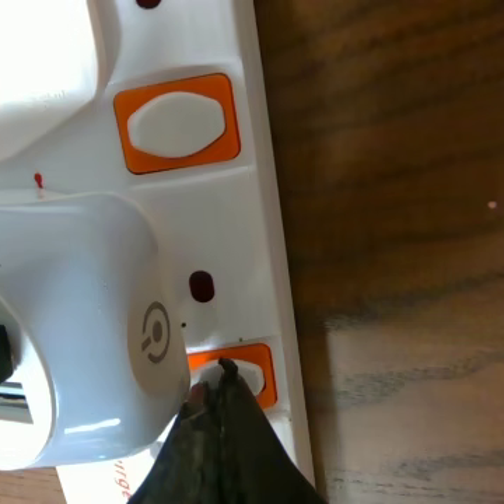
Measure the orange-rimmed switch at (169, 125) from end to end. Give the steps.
Actual size ~ 2.1 cm
Edges: (120, 134), (233, 114)
Size in pixels = sqrt((233 - 120)**2 + (134 - 114)**2) = 115 px
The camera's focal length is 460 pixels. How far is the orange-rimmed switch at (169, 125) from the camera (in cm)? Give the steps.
Distance from the camera = focal length * actual size / size in pixels = 460 * 2.1 / 115 = 8.4 cm
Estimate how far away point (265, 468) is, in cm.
6.1
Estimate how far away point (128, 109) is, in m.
0.08
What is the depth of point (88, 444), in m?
0.07
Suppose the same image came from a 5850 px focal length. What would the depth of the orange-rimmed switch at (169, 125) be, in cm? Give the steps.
Distance from the camera = focal length * actual size / size in pixels = 5850 * 2.1 / 115 = 106.8 cm
